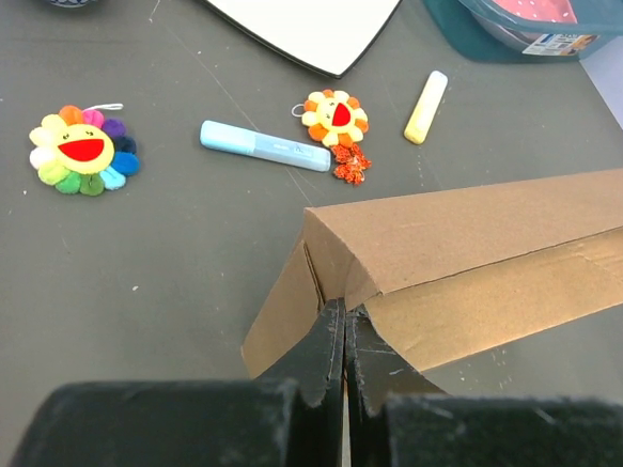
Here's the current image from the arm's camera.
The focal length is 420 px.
**In this gripper-camera view, which is farther from the fingertips: the blue marker at pixel (217, 136) or the yellow marker at pixel (419, 123)?**
yellow marker

**The cardboard at pixel (388, 261) left or right of gripper?**
right

**The cardboard at pixel (388, 261) stays put while the blue marker at pixel (217, 136) is moved to it. Is that move closer to the camera or farther from the camera?**
closer

**To get the cardboard at pixel (388, 261) onto the yellow marker at pixel (419, 123), is the required image direction down or up?**
up

